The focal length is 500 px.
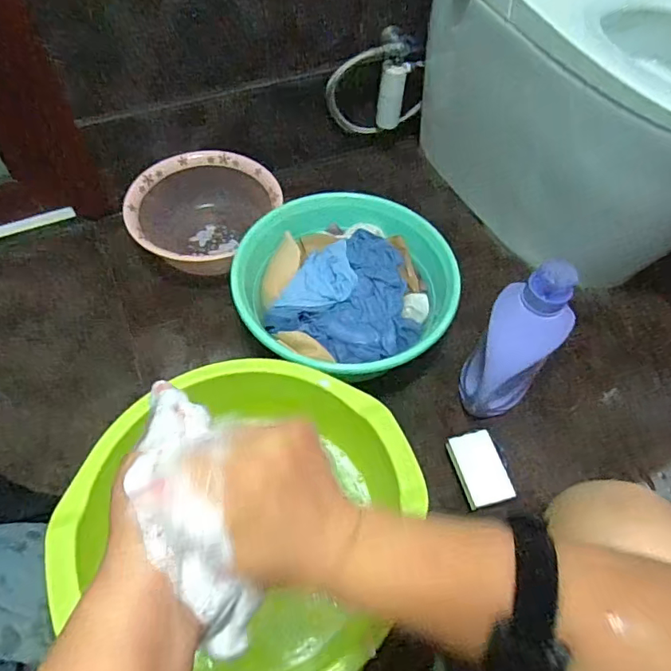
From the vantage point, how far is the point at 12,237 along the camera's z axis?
1047mm

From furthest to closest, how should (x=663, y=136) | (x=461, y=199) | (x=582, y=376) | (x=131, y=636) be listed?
(x=461, y=199), (x=582, y=376), (x=663, y=136), (x=131, y=636)

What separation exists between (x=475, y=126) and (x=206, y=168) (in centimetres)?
56.9

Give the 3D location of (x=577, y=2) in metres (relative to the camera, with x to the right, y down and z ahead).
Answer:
(0.400, -0.550, 0.834)

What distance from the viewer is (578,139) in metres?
0.864

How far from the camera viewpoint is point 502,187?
3.420 feet

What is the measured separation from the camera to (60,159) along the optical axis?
995mm

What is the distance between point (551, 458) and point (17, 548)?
834 mm

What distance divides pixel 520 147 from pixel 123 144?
779 millimetres

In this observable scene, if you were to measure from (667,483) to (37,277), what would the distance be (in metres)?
1.226

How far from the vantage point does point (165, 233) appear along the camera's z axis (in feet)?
3.463

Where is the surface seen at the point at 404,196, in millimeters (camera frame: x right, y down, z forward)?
(168, -340, 1231)

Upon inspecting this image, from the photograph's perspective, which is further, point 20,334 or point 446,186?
point 446,186

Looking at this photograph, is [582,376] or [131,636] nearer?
[131,636]

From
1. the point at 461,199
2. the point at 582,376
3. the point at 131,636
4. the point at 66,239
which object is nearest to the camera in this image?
the point at 131,636

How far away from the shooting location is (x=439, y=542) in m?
0.262

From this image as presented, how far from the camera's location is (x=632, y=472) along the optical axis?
85.5 cm

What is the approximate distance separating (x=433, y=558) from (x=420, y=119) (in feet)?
3.605

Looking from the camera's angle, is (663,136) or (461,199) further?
(461,199)

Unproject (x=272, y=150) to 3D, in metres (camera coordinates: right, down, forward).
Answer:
(-0.141, -0.416, 1.132)

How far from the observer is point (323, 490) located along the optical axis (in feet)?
0.885

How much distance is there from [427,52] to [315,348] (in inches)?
26.90

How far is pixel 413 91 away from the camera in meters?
1.117
